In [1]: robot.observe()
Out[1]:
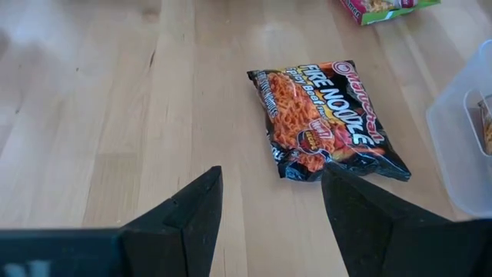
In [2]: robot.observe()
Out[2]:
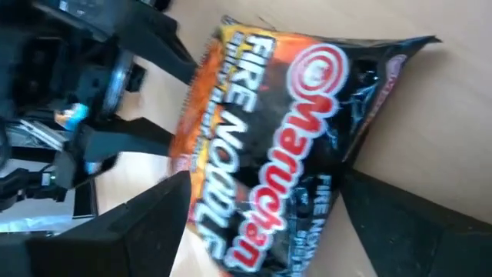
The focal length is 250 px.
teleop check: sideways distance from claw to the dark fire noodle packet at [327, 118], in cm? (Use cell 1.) The sideways correction needed to align the end effector with the dark fire noodle packet at [327, 118] is 6.1 cm right.
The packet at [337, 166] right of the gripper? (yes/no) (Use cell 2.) Yes.
